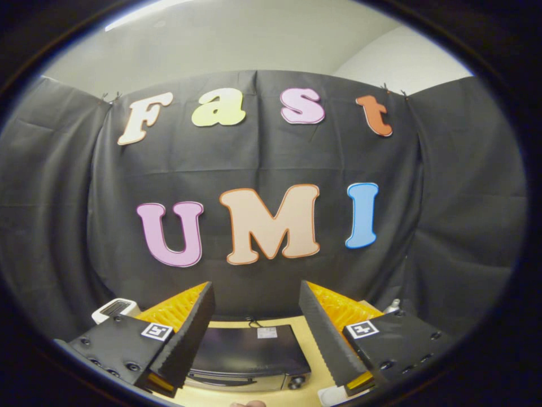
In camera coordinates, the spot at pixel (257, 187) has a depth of 67 cm.
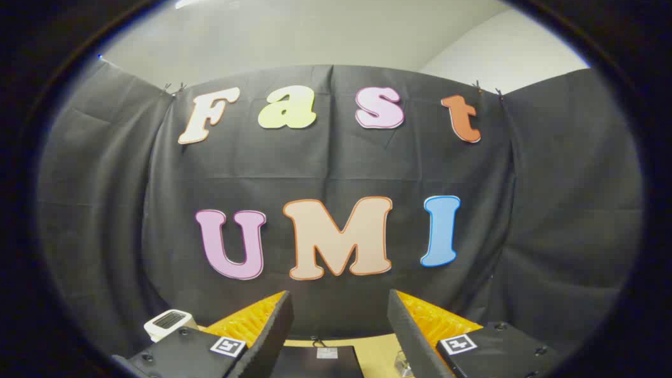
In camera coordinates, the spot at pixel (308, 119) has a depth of 77 cm.
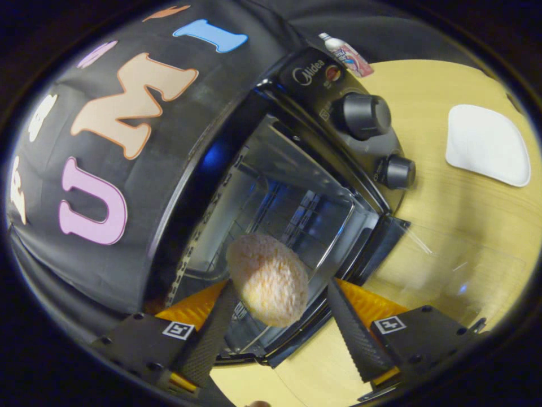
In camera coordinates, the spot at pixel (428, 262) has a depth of 12 cm.
